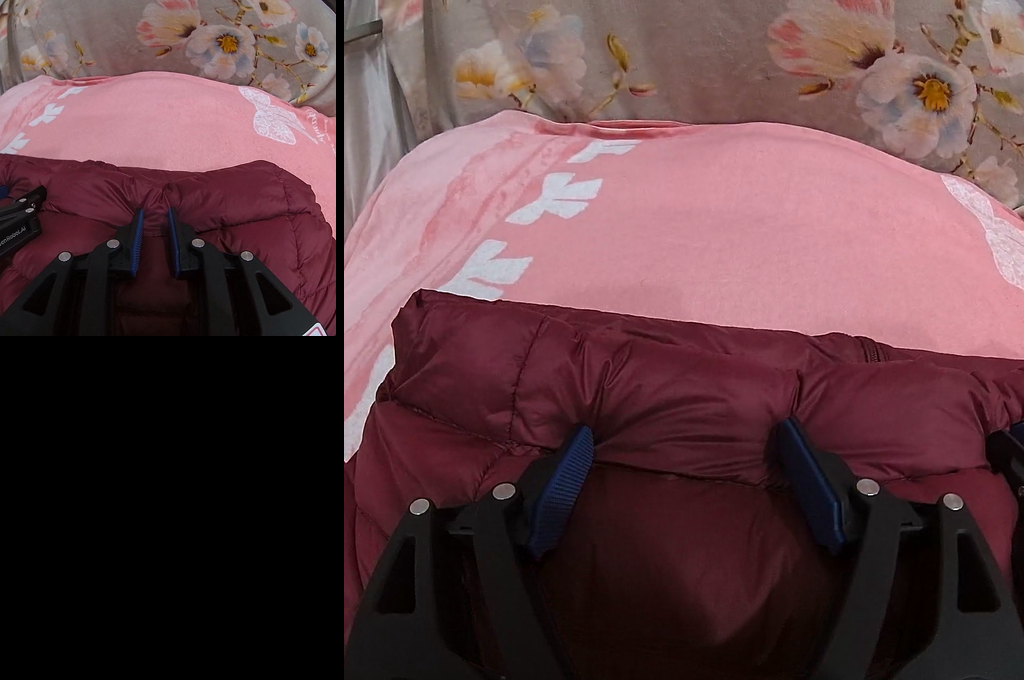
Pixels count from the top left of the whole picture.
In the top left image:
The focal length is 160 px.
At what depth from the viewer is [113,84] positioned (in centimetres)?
40.6

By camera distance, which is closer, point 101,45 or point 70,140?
point 70,140

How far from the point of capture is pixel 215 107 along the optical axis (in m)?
0.32

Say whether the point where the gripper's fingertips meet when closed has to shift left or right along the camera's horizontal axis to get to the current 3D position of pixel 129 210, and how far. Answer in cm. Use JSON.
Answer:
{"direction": "left", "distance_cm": 2.2}

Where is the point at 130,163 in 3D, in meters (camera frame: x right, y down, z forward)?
(-0.051, -0.007, 0.216)

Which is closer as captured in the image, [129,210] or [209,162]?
[129,210]

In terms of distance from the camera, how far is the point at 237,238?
9.2cm

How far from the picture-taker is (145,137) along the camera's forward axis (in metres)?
0.25

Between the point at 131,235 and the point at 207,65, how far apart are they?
0.51m

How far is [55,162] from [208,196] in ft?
0.56

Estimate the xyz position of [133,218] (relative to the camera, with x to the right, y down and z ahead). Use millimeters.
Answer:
(-22, 33, 99)

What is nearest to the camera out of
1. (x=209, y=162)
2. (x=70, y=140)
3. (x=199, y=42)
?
(x=209, y=162)

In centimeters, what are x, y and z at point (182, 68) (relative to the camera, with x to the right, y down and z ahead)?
(5.1, -31.6, 43.9)

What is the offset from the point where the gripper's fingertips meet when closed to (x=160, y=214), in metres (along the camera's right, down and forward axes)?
(0.002, -0.007, -0.014)

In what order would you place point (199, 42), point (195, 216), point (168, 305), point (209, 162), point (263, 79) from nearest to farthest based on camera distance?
point (168, 305), point (195, 216), point (209, 162), point (199, 42), point (263, 79)

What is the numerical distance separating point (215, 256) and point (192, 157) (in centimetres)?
16.8

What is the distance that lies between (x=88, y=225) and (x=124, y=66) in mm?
512

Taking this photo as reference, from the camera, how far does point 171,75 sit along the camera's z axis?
1.429 ft

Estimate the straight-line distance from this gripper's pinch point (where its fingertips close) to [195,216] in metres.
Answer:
0.04

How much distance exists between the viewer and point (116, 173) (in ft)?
0.45

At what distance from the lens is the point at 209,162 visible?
0.704ft

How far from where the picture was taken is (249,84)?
43.9 cm

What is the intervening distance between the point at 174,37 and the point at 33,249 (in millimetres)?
520

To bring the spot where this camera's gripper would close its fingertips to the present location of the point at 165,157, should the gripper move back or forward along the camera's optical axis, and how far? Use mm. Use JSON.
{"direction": "forward", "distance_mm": 96}

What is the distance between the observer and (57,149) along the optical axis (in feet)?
0.78

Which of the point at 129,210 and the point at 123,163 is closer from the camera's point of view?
the point at 129,210

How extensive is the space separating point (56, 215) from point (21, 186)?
7.7 centimetres
